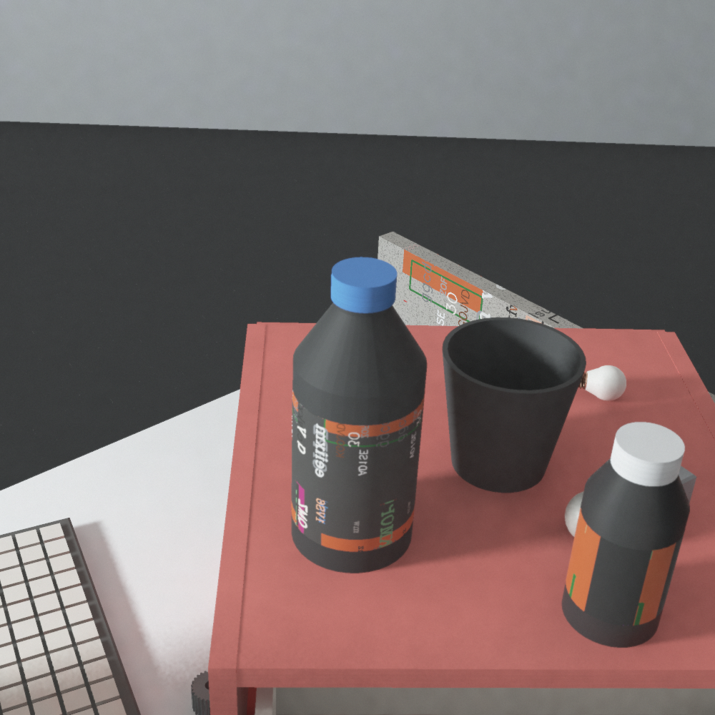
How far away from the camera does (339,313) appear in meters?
0.477

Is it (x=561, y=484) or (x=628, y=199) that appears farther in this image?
(x=628, y=199)

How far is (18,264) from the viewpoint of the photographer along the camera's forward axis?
276.3cm

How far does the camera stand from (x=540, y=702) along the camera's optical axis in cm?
57.2

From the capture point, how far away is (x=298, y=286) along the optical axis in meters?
2.725

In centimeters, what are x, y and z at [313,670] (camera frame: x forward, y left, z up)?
(47.8, 2.0, -14.4)

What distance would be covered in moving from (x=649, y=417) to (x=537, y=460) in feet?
0.391

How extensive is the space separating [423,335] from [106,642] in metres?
0.313

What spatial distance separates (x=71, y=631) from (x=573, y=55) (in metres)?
3.216

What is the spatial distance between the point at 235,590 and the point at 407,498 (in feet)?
0.319

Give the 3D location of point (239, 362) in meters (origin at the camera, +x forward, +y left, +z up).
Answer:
(2.403, 0.272, -0.011)

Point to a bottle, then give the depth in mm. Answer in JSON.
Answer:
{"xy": [357, 425], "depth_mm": 481}

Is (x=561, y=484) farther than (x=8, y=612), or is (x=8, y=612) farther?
(x=8, y=612)

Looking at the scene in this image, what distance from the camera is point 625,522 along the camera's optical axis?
459 millimetres

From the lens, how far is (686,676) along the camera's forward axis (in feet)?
1.603

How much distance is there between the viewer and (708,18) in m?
3.499

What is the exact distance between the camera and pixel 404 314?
111.1cm

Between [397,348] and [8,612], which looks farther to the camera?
[8,612]
